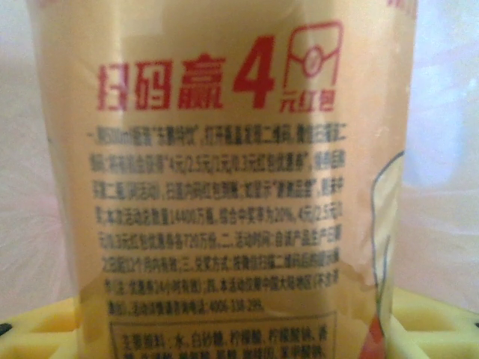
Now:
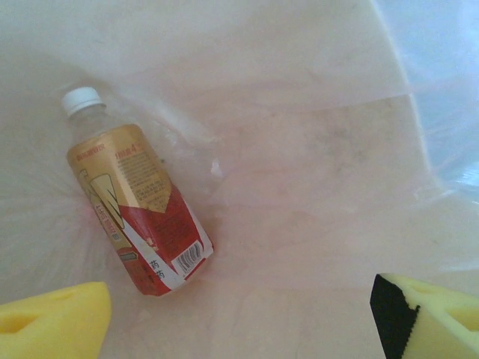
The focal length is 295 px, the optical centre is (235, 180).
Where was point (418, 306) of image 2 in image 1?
on the gripper
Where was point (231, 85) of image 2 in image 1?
hidden
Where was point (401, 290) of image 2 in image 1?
on the gripper
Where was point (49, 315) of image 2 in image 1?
on the gripper
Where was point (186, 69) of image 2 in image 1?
hidden
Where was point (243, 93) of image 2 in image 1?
hidden
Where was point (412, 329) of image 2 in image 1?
on the gripper
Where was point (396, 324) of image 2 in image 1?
on the gripper
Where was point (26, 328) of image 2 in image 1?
on the gripper
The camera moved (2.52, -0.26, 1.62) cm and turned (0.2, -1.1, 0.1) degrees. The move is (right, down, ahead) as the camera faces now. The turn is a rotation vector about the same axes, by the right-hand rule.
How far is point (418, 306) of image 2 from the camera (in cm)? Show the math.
Same point in image 1: it moves with the camera, so can't triangulate
Estimated depth ≈ 6.9 cm
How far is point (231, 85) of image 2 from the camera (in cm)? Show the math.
Same point in image 1: hidden, so can't triangulate
Estimated depth ≈ 33.6 cm
